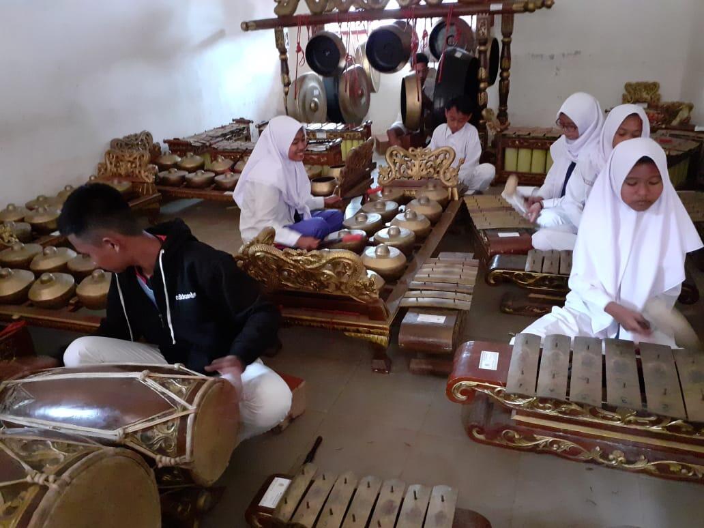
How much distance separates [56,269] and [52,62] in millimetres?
2430

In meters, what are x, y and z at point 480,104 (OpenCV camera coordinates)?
(1.25, -1.55, 5.05)

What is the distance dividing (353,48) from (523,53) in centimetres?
234

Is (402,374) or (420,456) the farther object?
(402,374)

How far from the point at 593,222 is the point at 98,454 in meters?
1.86

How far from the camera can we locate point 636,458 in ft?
5.61

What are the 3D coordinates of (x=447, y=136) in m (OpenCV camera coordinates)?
(0.85, -1.13, 4.64)

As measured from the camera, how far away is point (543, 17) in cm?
635

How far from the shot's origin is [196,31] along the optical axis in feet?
19.8

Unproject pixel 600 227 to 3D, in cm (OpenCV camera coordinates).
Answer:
(97, -14, 203)

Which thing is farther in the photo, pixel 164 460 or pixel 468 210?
pixel 468 210

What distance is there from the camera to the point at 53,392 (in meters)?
1.40

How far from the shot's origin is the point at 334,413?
2135mm

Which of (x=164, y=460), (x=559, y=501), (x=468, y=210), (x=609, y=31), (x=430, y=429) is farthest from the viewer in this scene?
(x=609, y=31)

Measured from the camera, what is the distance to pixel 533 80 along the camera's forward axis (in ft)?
21.8

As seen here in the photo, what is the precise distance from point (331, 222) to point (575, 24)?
4890mm

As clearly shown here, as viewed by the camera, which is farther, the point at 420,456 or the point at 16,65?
the point at 16,65

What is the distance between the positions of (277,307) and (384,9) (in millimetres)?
3536

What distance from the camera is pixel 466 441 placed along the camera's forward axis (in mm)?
1951

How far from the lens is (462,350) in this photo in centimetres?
188

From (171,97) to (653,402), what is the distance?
18.1 feet

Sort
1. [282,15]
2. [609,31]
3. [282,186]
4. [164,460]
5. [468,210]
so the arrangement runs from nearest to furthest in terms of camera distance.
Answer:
[164,460], [282,186], [468,210], [282,15], [609,31]

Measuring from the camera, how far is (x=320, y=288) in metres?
2.34
